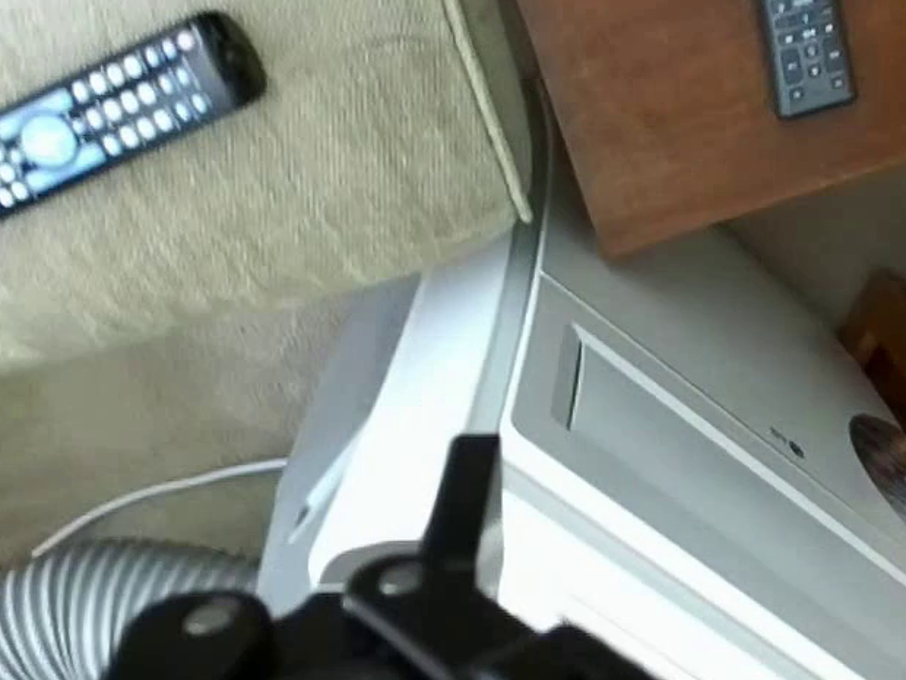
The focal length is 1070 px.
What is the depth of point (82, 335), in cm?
60.4
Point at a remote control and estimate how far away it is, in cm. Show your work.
Position in the image: (180, 78)
Endpoints: (41, 90), (83, 178)
Apparent size = √((83 - 41)² + (178 - 90)²) = 98 px
Real size ≈ 4.5 cm
Depth = focal length · real size / apparent size = 1070 · 4.5 / 98 = 49.1 cm
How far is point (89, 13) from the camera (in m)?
0.528
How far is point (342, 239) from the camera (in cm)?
57.8
